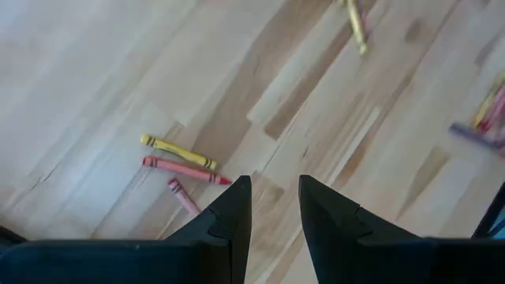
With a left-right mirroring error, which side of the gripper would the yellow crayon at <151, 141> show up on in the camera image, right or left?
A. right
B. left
A.

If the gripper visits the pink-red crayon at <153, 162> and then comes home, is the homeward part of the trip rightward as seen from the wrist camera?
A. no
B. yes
B.

